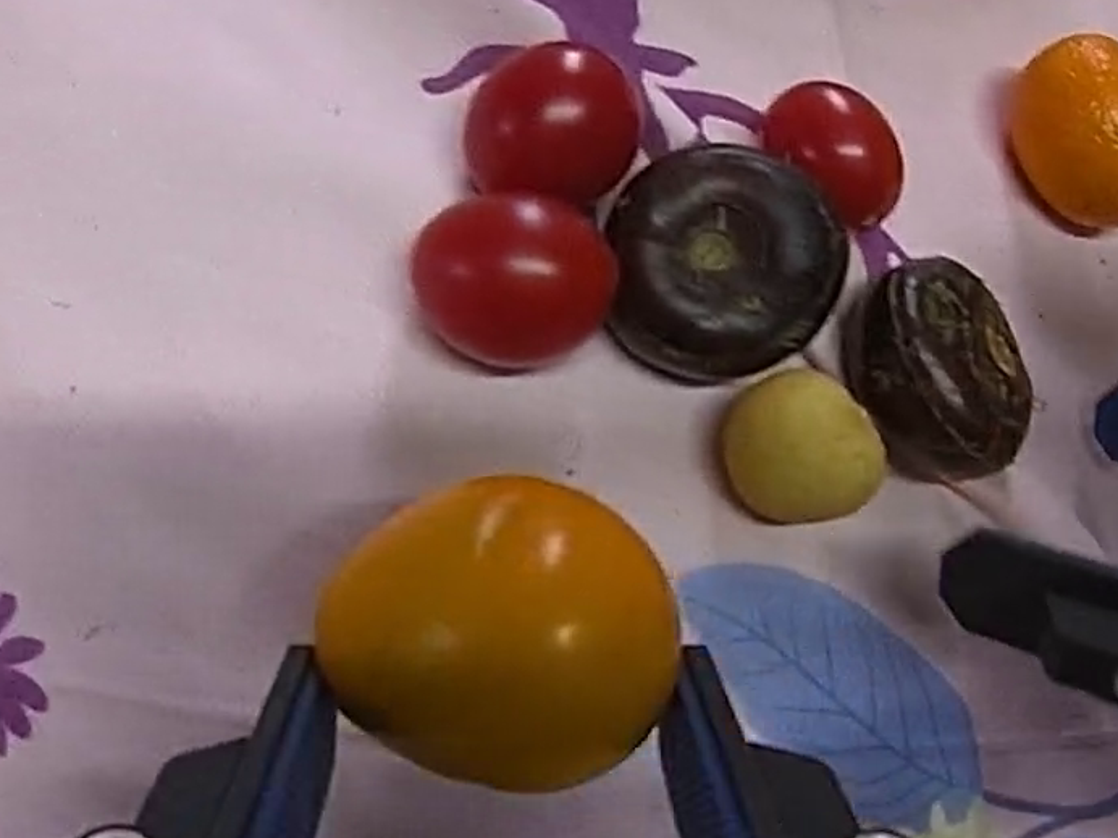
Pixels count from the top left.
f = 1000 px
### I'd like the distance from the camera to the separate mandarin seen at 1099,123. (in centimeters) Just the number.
18.7

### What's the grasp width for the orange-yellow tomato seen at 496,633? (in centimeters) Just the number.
3.9

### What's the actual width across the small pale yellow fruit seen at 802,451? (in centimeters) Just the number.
2.6

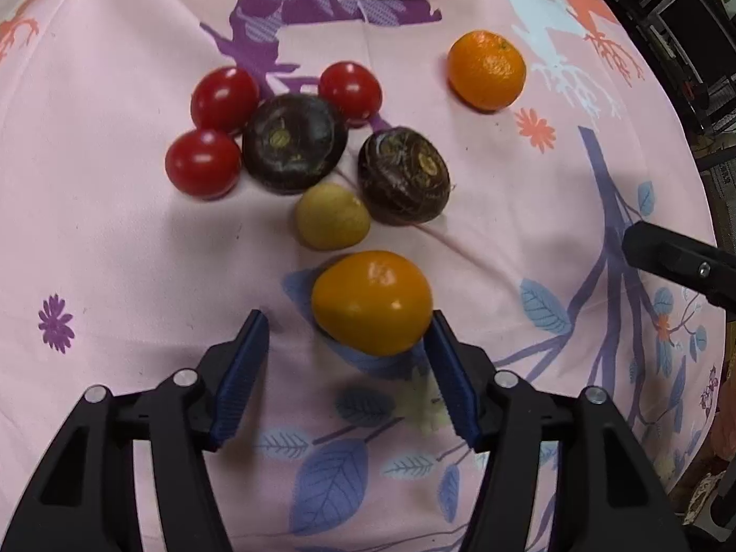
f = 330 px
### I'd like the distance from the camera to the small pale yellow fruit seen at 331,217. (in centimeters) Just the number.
11.6

